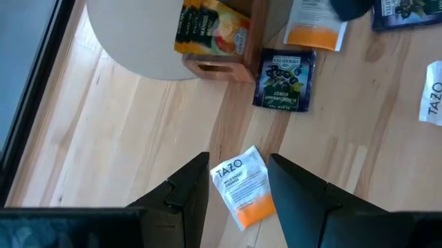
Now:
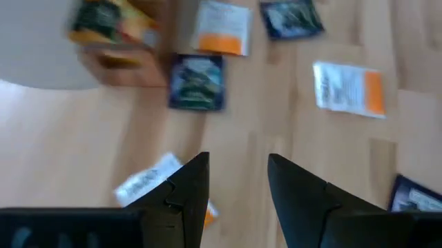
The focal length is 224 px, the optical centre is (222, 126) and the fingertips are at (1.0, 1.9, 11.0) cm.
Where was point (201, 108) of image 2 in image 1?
[284, 108]
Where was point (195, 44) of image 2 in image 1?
[286, 38]
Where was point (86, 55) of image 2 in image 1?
[189, 61]
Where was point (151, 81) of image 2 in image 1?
[241, 79]
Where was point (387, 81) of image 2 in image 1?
out of view
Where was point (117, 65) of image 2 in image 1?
[213, 68]
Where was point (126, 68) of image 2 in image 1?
[220, 71]
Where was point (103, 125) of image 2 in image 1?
[200, 115]
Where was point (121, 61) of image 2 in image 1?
[216, 65]
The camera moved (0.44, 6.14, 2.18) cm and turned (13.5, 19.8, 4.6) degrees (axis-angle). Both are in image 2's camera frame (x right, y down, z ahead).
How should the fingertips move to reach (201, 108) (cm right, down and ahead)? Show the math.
Match in image 1: (284, 108)
Lens distortion: small
Corrected for the turn = (284, 108) rotated by (-13.5, -19.8, -4.6) degrees = (205, 160)
Shift in y = 160 - 108 = 52 px
Pixels from centre = 160 - 126 = 34 px
Depth = (focal length * move down - pixels from centre * move ahead) / shift = (224 * 6.14 - 34 * 2.18) / 52 = (1375.36 - 74.12) / 52 = 1301.24 / 52 = 25.0 cm
Right of the camera = (x - centre x) * depth / focal length = (201 - 222) * 25.0 / 224 = -2.3 cm
Down from the camera = (y - centre y) * depth / focal length = (108 - 126) * 25.0 / 224 = -2.0 cm
Offset = (right, down, depth) - fingertips = (-2.3, -2.0, 25.0) - (1.0, 1.9, 11.0) = (-3.3, -3.9, 14.0) cm
Would the fingertips close on that exact spot? no
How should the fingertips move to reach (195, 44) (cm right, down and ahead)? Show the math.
Match in image 1: (286, 38)
Lens distortion: small
Corrected for the turn = (286, 38) rotated by (-13.5, -19.8, -4.6) degrees = (201, 95)
Shift in y = 95 - 44 = 51 px
Pixels from centre = 95 - 126 = -31 px
Depth = (focal length * move down - pixels from centre * move ahead) / shift = (224 * 6.14 - (-31) * 2.18) / 51 = (1375.36 - (-67.58)) / 51 = 1442.94 / 51 = 28.3 cm
Right of the camera = (x - centre x) * depth / focal length = (195 - 222) * 28.3 / 224 = -3.4 cm
Down from the camera = (y - centre y) * depth / focal length = (44 - 126) * 28.3 / 224 = -10.4 cm
Offset = (right, down, depth) - fingertips = (-3.4, -10.4, 28.3) - (1.0, 1.9, 11.0) = (-4.4, -12.3, 17.3) cm
Would the fingertips close on that exact spot? no
